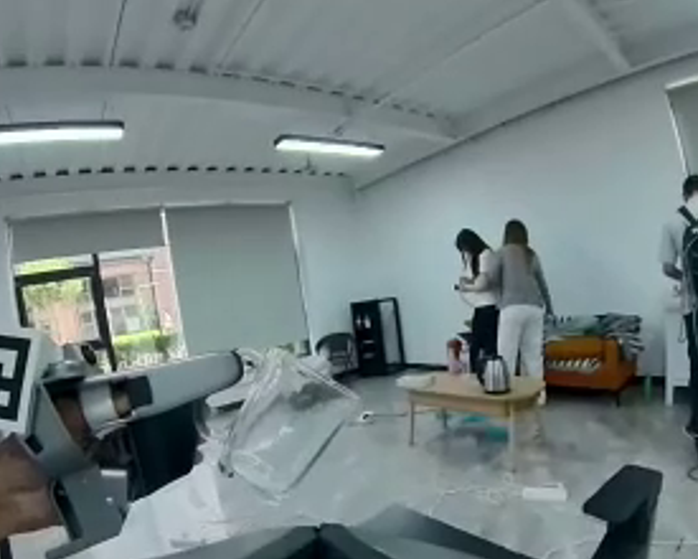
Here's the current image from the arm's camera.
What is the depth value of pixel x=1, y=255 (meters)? 3.177 m
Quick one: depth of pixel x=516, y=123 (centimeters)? 383.0 cm
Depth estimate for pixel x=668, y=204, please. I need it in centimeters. 281.1 cm
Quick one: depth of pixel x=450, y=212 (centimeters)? 456.0 cm
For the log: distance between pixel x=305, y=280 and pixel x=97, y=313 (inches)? 104.7 in
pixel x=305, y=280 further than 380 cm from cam yep
